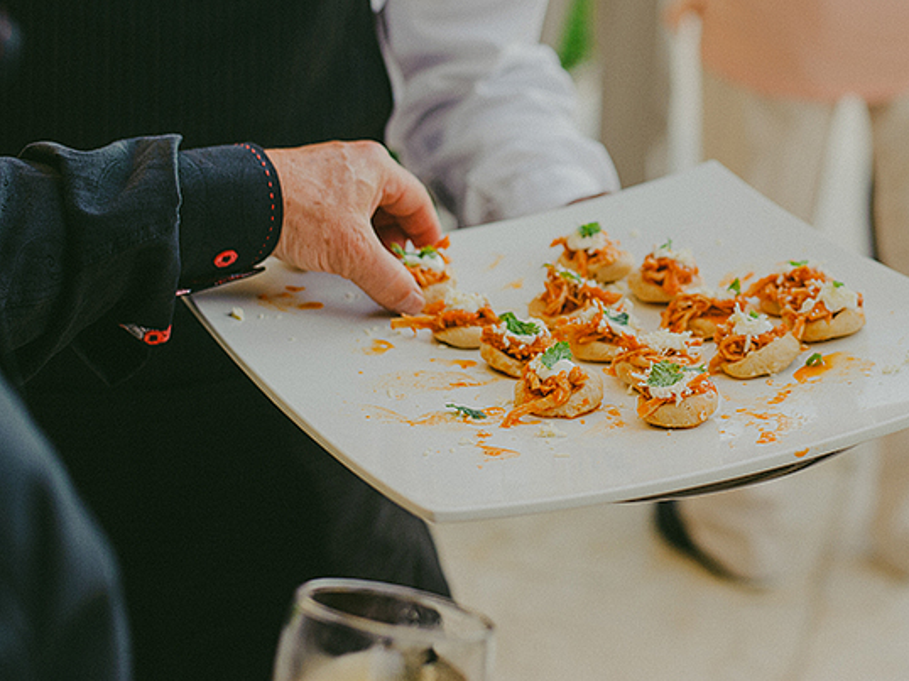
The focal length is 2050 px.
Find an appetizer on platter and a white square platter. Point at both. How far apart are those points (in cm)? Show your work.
Appetizer on platter: at (810, 301), depth ≈ 102.3 cm
White square platter: at (607, 448), depth ≈ 94.8 cm
Difference in the image plane ≈ 11.8 cm
Depth difference = 102.3 - 94.8 = 7.5 cm
Total distance = √(difference in the image plane² + depth difference²) = √(11.8² + 7.5²) = 14.0 cm
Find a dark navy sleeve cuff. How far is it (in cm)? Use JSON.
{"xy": [227, 212], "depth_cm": 96.6}
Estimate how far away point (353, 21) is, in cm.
108.9
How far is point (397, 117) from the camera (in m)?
1.16
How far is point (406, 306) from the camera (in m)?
1.03
